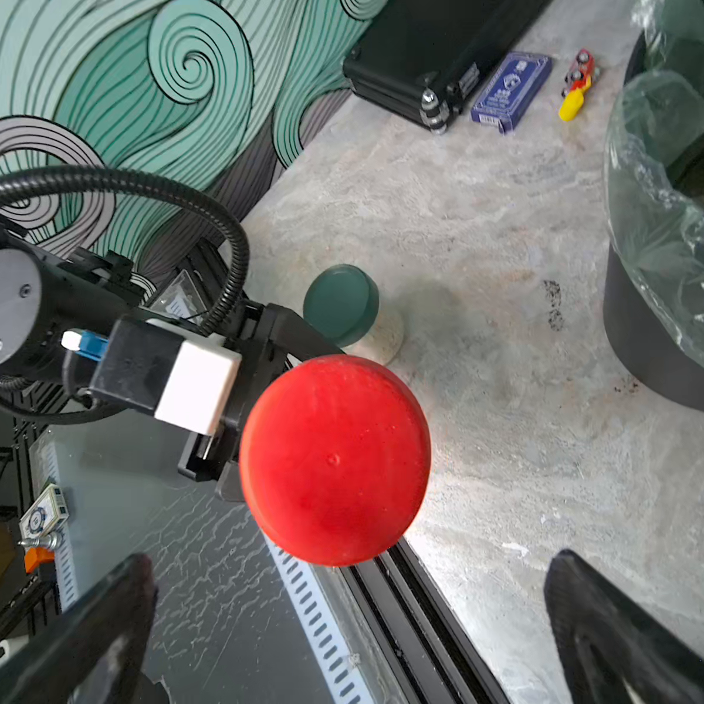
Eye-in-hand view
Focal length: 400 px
Is the dark green lid seen at (340,301) positioned less than 6.4 in from the arm's fingertips? Reply YES or NO.
NO
How much reach is still needed along the approach axis to get level with the red lid seen at (337,456)? Measure in inches.
approximately 1.3 in
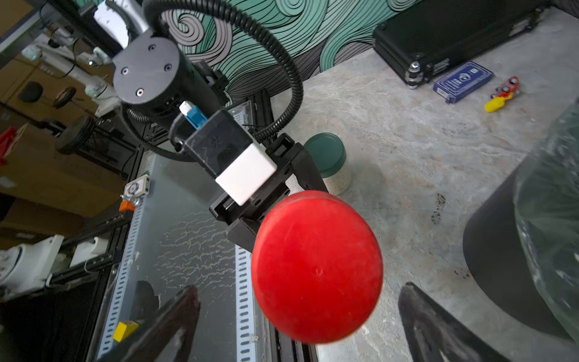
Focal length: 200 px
Is the dark green lid seen at (324,146) positioned less than 20 in from the arm's fingertips? Reply YES or NO.
YES
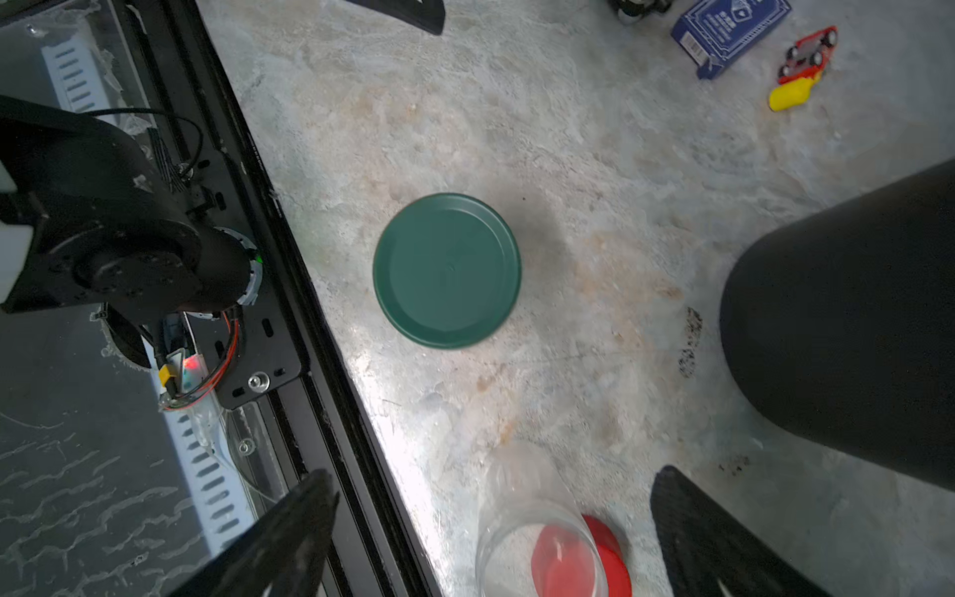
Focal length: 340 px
Is the green lid seen at (445,270) positioned less than 2.4 in from the arm's fingertips? Reply YES or NO.
NO
